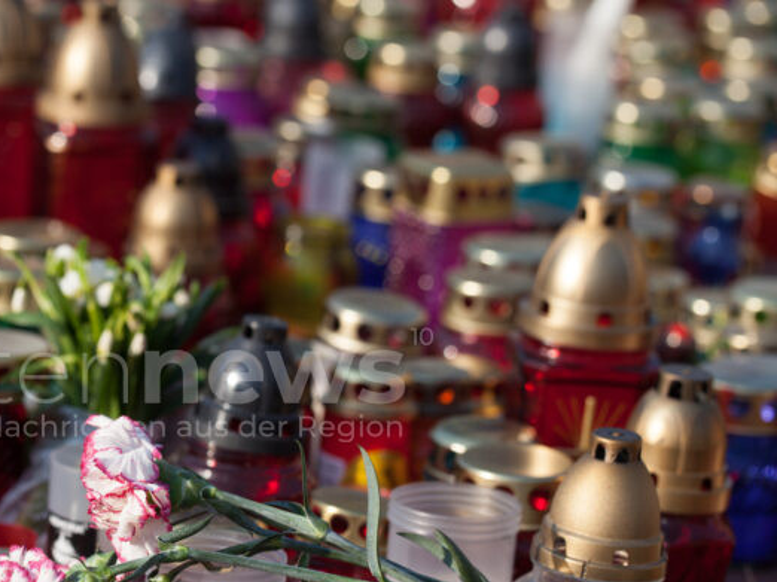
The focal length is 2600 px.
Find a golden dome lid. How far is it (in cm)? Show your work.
Location: (591, 283)
Opposite edges: (581, 347), (606, 195)
Span in pixels = √((606 − 581)² + (347 − 195)²) = 154 px
Real span ≈ 8.2 cm
Distance = focal length × real span ÷ span in pixels = 2600 × 8.2 ÷ 154 = 138.4 cm
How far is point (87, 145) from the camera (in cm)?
169.1
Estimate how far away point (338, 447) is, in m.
1.431
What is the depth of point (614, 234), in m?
1.378
